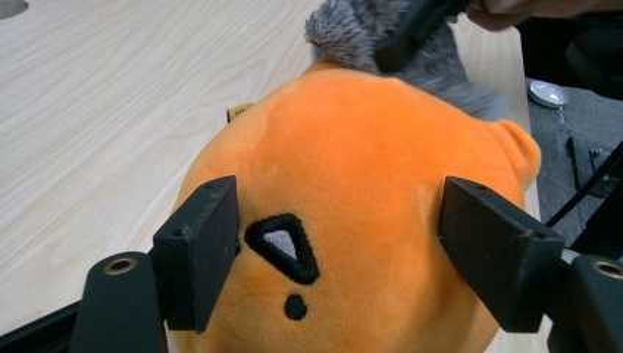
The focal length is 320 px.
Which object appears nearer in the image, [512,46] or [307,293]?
[307,293]

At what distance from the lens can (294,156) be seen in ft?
0.332

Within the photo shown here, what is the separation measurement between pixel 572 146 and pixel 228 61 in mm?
1450

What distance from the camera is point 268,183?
10.1 centimetres

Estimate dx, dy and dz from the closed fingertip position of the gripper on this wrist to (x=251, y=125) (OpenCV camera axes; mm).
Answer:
(-31, -26, 0)

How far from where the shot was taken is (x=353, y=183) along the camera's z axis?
0.098 meters

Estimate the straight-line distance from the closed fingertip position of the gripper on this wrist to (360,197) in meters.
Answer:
0.017

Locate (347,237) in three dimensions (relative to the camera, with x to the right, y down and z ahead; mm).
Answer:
(11, 18, 94)

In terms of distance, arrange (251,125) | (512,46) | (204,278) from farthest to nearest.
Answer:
1. (512,46)
2. (251,125)
3. (204,278)

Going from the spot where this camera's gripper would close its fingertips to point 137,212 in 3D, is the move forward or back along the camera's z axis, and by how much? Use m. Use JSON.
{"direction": "forward", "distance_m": 0.073}

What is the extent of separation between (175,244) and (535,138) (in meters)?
1.528

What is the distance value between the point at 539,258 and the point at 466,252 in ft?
0.071

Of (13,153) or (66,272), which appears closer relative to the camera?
(66,272)

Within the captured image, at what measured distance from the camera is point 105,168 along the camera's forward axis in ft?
0.674

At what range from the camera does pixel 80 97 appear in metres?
0.246

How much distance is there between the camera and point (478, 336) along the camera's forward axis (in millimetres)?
93

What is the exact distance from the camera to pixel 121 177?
0.662ft

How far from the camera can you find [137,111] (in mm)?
241

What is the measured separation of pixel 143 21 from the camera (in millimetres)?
325

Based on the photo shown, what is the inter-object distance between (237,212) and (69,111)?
21.8 cm

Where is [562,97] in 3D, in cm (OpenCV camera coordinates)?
(110.4, -34.8, 139.4)

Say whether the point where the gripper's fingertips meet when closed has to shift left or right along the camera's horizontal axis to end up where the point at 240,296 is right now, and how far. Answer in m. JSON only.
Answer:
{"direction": "left", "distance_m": 0.030}

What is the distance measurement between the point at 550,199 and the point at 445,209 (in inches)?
49.45

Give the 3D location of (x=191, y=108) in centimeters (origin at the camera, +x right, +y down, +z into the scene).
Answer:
(-9.3, -5.3, 24.7)

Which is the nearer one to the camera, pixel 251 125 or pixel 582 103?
pixel 251 125

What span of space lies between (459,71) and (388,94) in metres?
0.085

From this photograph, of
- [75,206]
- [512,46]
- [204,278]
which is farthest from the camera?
[512,46]
